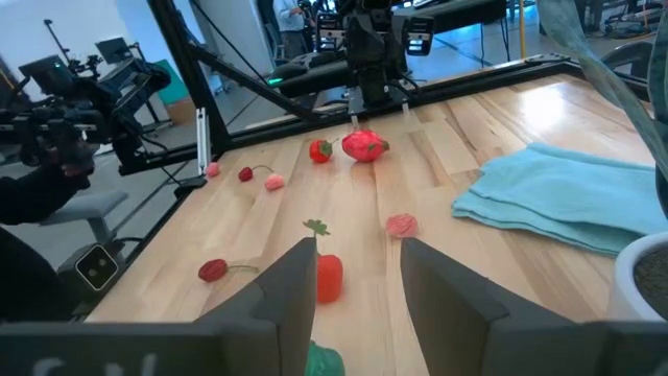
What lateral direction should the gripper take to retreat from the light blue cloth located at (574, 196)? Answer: left
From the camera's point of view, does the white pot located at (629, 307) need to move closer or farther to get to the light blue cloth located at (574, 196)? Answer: farther
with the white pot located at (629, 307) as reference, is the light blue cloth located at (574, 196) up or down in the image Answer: up
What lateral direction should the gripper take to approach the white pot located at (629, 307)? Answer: right
